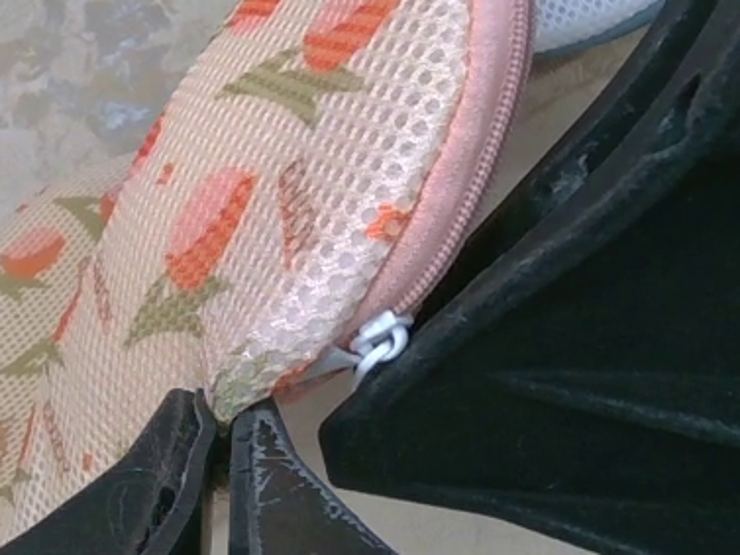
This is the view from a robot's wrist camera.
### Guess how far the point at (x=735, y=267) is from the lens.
approximately 10.4cm

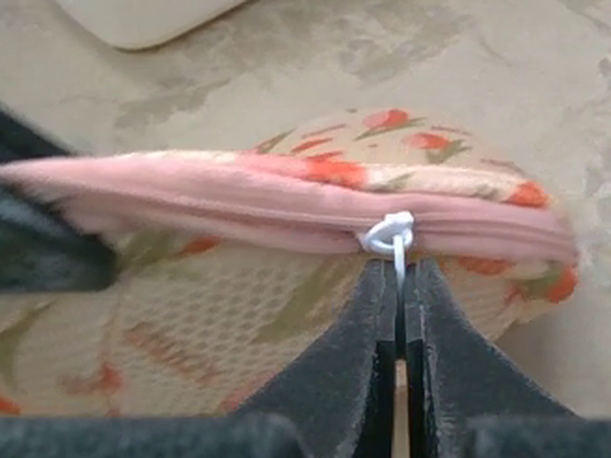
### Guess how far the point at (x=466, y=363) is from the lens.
approximately 9.3cm

